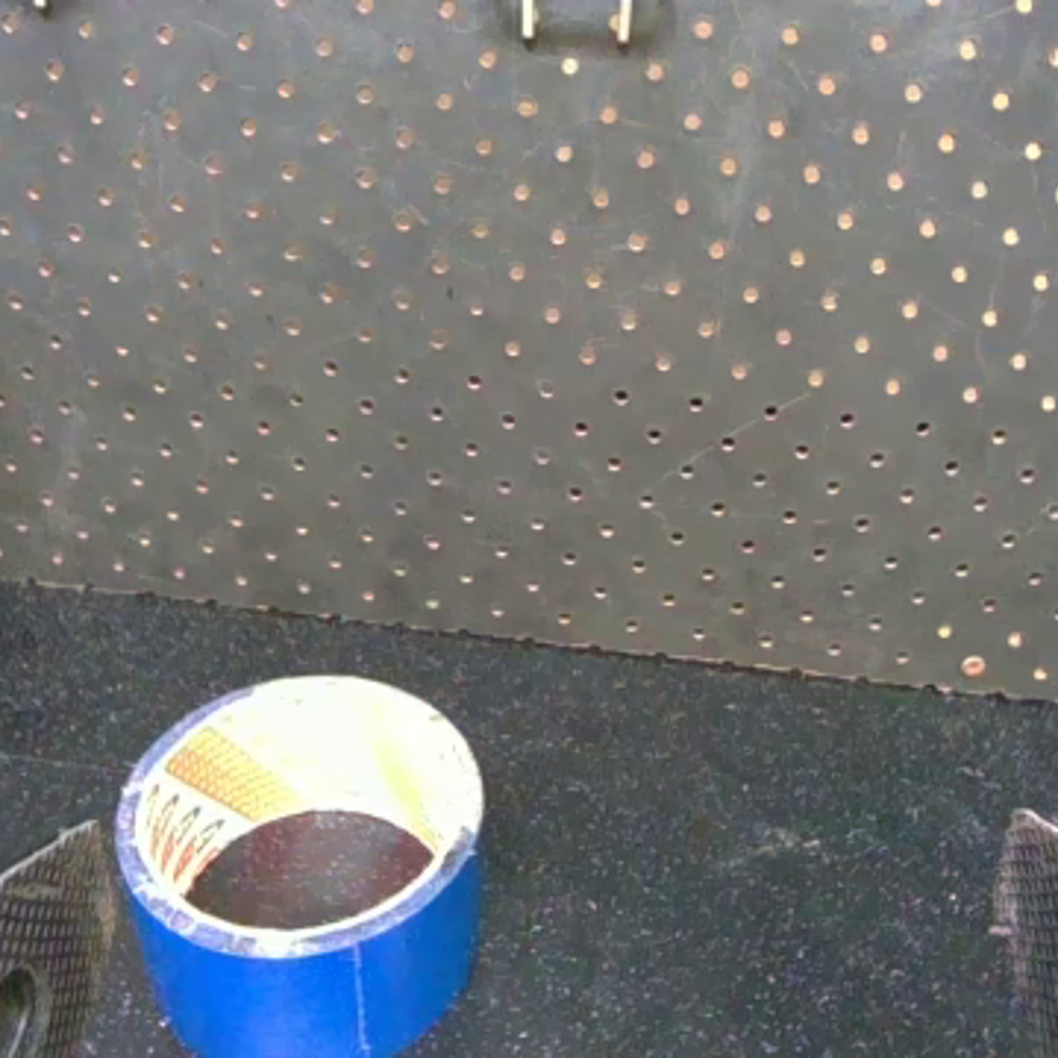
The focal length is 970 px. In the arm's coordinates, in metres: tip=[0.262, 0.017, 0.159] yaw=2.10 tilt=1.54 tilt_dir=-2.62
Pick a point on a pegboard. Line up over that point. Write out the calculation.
Pegboard: at (891, 342)
Where the gripper would land: below the picture
Offset right in the picture ≈ 0.107 m
Offset up in the picture ≈ 0.236 m
Picture right, in the arm's axes = (cos(yaw), sin(yaw)) = (cos(2.10), sin(2.10)) = (-0.505, 0.863)
Picture up, in the arm's axes = (-sin(yaw), cos(yaw)) = (-0.863, -0.505)
Move = offset right × picture right + offset up × picture up = 0.107 × (-0.505, 0.863) + 0.236 × (-0.863, -0.505) = (-0.258, -0.027) m
Target = tip + move = (0.262, 0.017) + (-0.258, -0.027) = (0.004, -0.010) m
Distance to move = √((-0.258)² + (-0.027)²) = 0.259 m
Already lined up (within 0.02 m)? 0.259 ≥ 0.02, so no
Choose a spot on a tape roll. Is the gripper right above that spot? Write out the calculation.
Tape roll: at (315, 747)
Where the gripper would land: below the picture
Offset right in the picture ≈ -0.066 m
Offset up in the picture ≈ 0.143 m
Picture right, in the arm's axes = (cos(yaw), sin(yaw)) = (cos(2.10), sin(2.10)) = (-0.505, 0.863)
Picture up, in the arm's axes = (-sin(yaw), cos(yaw)) = (-0.863, -0.505)
Move = offset right × picture right + offset up × picture up = -0.066 × (-0.505, 0.863) + 0.143 × (-0.863, -0.505) = (-0.090, -0.129) m
Target = tip + move = (0.262, 0.017) + (-0.090, -0.129) = (0.172, -0.112) m
Distance to move = √((-0.090)² + (-0.129)²) = 0.157 m
Lined up (within 0.02 m)? 0.157 ≥ 0.02, so no
